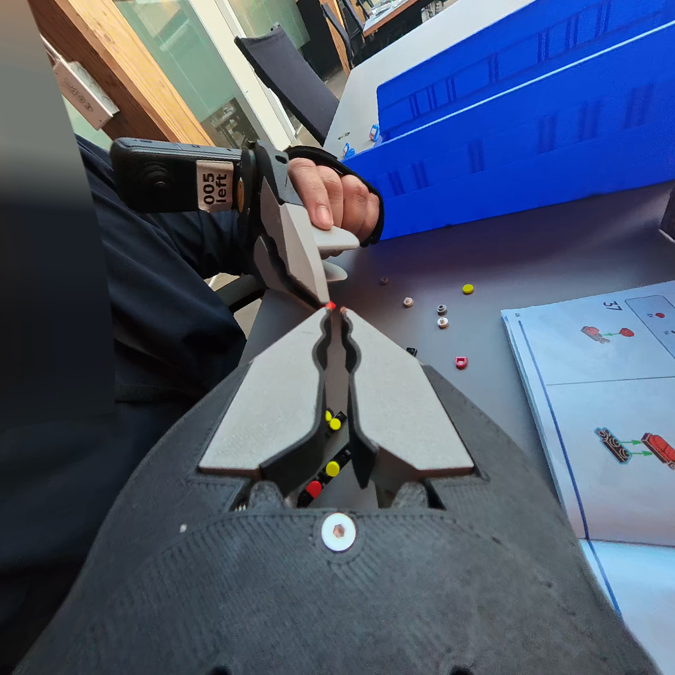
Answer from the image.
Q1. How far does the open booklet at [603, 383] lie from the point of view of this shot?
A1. 143 mm

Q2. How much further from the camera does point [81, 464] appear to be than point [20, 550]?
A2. 38 mm

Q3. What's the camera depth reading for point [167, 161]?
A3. 195 mm

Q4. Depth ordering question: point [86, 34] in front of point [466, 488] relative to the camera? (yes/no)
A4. No

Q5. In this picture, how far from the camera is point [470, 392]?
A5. 187 mm

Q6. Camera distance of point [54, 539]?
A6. 198 mm

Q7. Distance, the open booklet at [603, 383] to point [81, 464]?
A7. 352 mm

